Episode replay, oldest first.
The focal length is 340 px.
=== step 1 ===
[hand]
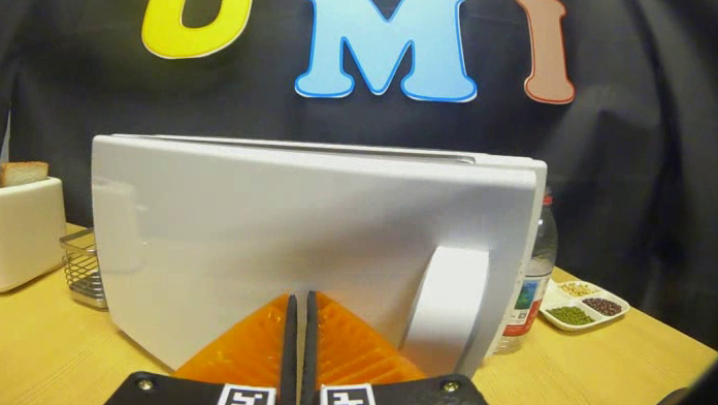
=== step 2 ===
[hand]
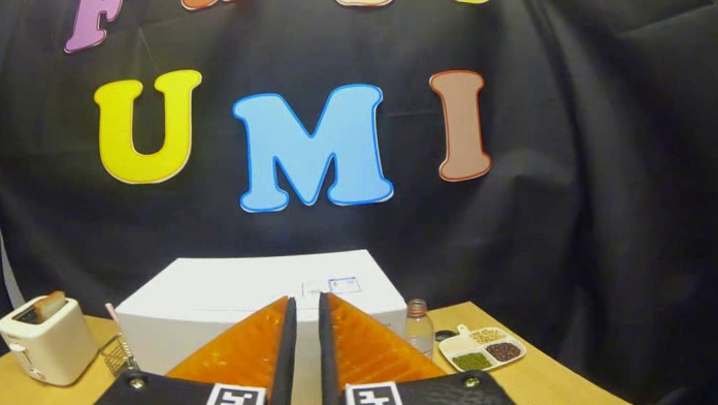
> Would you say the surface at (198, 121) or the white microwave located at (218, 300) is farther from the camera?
the surface at (198, 121)
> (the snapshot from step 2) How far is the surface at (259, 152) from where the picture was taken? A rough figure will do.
70 cm
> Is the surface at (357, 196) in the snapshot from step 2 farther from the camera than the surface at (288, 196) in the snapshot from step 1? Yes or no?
yes
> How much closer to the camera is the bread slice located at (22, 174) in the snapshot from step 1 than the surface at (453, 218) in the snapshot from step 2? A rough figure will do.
49 cm
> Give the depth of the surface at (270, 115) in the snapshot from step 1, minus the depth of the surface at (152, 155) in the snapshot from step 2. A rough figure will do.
-9 cm
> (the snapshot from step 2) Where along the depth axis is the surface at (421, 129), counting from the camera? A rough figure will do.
74 cm
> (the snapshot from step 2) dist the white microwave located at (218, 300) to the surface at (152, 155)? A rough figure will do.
46 cm
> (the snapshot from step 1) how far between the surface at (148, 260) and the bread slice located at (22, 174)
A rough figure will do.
34 cm
